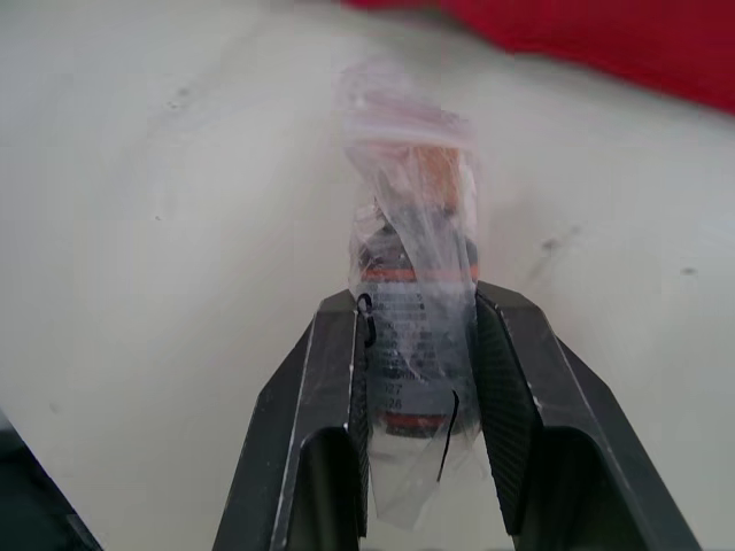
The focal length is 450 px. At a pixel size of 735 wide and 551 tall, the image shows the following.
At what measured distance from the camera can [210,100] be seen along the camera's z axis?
0.175m

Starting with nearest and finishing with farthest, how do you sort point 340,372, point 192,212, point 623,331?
point 340,372, point 623,331, point 192,212

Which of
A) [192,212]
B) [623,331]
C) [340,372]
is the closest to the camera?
[340,372]

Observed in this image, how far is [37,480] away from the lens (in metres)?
0.152

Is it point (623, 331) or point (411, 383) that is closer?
point (411, 383)

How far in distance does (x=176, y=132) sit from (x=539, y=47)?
0.135 m

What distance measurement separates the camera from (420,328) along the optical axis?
8.0 centimetres

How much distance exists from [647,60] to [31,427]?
0.236m

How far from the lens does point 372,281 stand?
0.268ft

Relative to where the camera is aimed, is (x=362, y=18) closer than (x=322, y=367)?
No

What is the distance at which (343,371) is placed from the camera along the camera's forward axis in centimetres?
6.7

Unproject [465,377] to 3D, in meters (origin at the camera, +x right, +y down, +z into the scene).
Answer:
(0.018, 0.019, 0.081)

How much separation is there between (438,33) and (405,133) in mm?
88

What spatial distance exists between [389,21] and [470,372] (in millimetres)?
136

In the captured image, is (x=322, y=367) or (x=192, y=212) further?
(x=192, y=212)

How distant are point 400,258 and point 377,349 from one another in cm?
1.7

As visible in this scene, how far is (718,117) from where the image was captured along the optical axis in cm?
12.9

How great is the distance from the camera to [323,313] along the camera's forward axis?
0.082m

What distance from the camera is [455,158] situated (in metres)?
0.086

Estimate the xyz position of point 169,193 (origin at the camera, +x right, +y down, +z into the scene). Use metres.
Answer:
(-0.075, -0.031, 0.168)

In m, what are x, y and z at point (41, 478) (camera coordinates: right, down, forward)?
(-0.112, 0.070, 0.152)

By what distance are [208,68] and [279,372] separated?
0.513 ft

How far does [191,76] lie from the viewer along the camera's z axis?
18.0 cm
